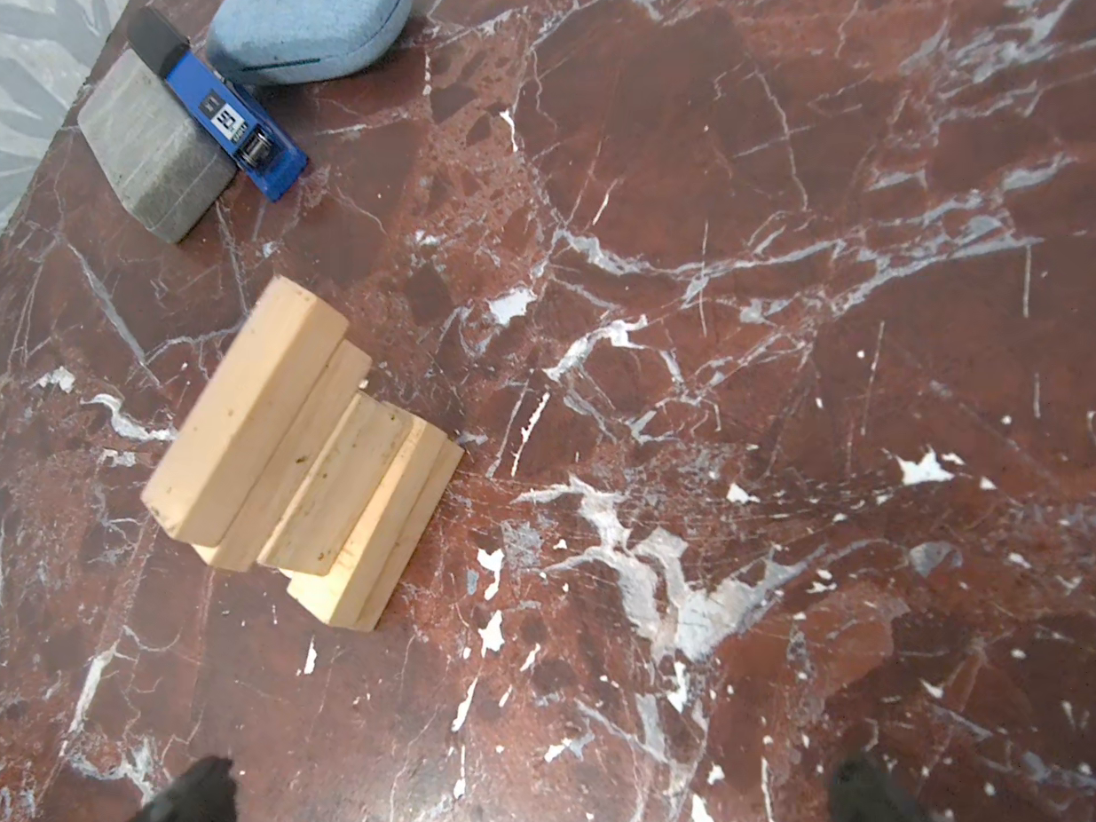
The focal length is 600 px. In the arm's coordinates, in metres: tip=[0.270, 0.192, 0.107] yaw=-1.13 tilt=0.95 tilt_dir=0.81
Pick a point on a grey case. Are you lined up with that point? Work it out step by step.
Grey case: pixel (152, 147)
Where the gripper would land, going straight down: (669, 749)
Error right in the picture ≈ -0.279 m
Error up in the picture ≈ 0.309 m
Picture right, in the arm's axes = (cos(yaw), sin(yaw)) = (cos(-1.13), sin(-1.13)) = (0.427, -0.904)
Picture up, in the arm's axes = (-sin(yaw), cos(yaw)) = (0.904, 0.427)
Move = error right × picture right + error up × picture up = -0.279 × (0.427, -0.904) + 0.309 × (0.904, 0.427) = (0.160, 0.384) m
Target = tip + move = (0.270, 0.192) + (0.160, 0.384) = (0.430, 0.576) m
Distance to move = √(0.160² + 0.384²) = 0.416 m
Lined up (within 0.02 m)? 0.416 ≥ 0.02, so no
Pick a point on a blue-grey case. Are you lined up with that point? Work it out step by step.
Blue-grey case: pixel (308, 16)
Where the gripper would land, going straight down: (669, 749)
Error right in the picture ≈ -0.155 m
Error up in the picture ≈ 0.341 m
Picture right, in the arm's axes = (cos(yaw), sin(yaw)) = (cos(-1.13), sin(-1.13)) = (0.427, -0.904)
Picture up, in the arm's axes = (-sin(yaw), cos(yaw)) = (0.904, 0.427)
Move = error right × picture right + error up × picture up = -0.155 × (0.427, -0.904) + 0.341 × (0.904, 0.427) = (0.242, 0.286) m
Target = tip + move = (0.270, 0.192) + (0.242, 0.286) = (0.512, 0.478) m
Distance to move = √(0.242² + 0.286²) = 0.375 m
Lined up (within 0.02 m)? 0.375 ≥ 0.02, so no
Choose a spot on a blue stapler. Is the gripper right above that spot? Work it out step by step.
Blue stapler: pixel (232, 115)
Where the gripper would land, going straight down: (669, 749)
Error right in the picture ≈ -0.204 m
Error up in the picture ≈ 0.295 m
Picture right, in the arm's axes = (cos(yaw), sin(yaw)) = (cos(-1.13), sin(-1.13)) = (0.427, -0.904)
Picture up, in the arm's axes = (-sin(yaw), cos(yaw)) = (0.904, 0.427)
Move = error right × picture right + error up × picture up = -0.204 × (0.427, -0.904) + 0.295 × (0.904, 0.427) = (0.180, 0.310) m
Target = tip + move = (0.270, 0.192) + (0.180, 0.310) = (0.450, 0.502) m
Distance to move = √(0.180² + 0.310²) = 0.358 m
Lined up (within 0.02 m)? 0.358 ≥ 0.02, so no
